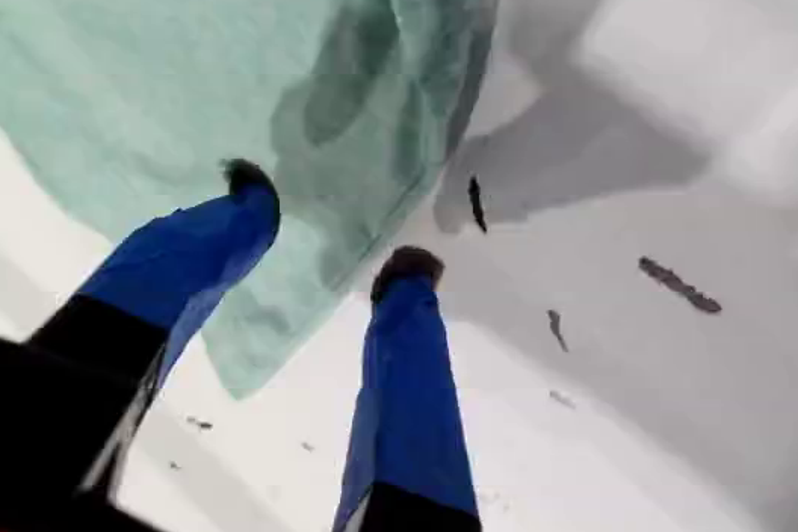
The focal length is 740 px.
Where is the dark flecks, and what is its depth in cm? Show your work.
Location: (677, 283)
Edge pixels: (640, 260), (719, 312)
Apparent size = √((719 - 640)² + (312 - 260)²) = 95 px
Real size ≈ 2.0 cm
Depth = focal length × real size / apparent size = 740 × 2.0 / 95 = 15.6 cm
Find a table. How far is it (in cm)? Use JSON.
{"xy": [685, 476], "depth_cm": 18.5}
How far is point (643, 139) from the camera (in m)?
0.15
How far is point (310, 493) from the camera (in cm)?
27.1
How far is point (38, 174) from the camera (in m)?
0.25
